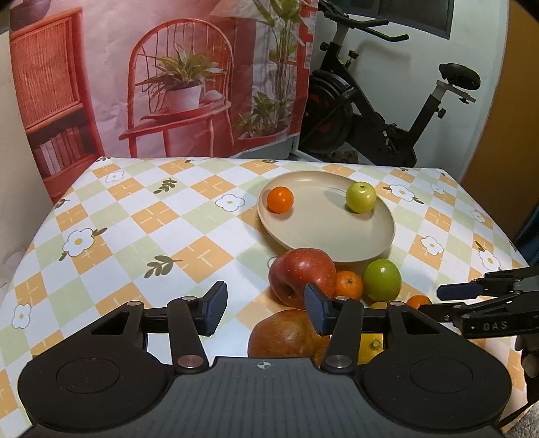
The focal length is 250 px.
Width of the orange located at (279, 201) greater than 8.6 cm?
no
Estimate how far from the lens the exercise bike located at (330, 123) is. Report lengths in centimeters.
129.5 cm
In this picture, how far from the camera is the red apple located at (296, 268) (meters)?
0.223 m
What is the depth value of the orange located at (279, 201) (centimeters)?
34.1 cm
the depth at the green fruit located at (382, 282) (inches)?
9.3 in
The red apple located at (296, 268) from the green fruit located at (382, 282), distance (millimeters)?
97 mm
